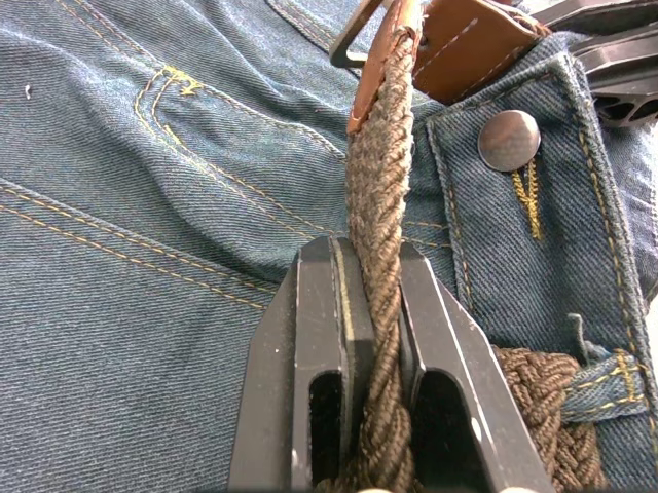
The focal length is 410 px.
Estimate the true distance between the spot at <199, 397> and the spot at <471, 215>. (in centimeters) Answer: around 9.1 centimeters
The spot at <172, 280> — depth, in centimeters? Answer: around 12.8 centimeters
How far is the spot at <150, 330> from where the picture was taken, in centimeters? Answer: around 12.0 centimeters
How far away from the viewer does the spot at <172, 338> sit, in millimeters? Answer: around 120 millimeters
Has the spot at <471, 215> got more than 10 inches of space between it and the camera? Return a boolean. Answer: false
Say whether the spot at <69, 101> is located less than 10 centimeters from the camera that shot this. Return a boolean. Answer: false
